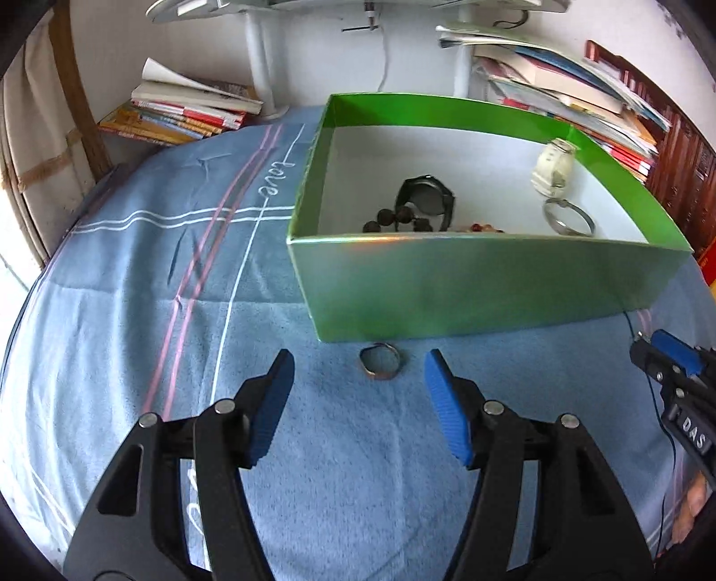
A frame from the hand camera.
Which is nearer in depth, pixel column 451, row 254 or the pale watch seen at column 554, row 172?
Pixel column 451, row 254.
Depth of pixel column 335, row 393 minus depth of the green box seen at column 487, row 286? (in cm)
2.3 cm.
whats closer to the camera pixel column 354, row 145 or pixel column 244, row 226
Pixel column 244, row 226.
The black watch seen at column 425, row 201 closer than pixel column 506, row 152?
Yep.
Between the blue cloth seen at column 134, row 277 and the black watch seen at column 425, row 201, how far is it? (in cm)
24.5 cm.
Measure the pale watch seen at column 554, row 172 to the green box seen at column 487, row 286, straight line. (in cm)
18.6 cm.
How much further away from here is pixel column 403, row 168 than pixel column 585, row 351? (in cm)
11.8 cm.
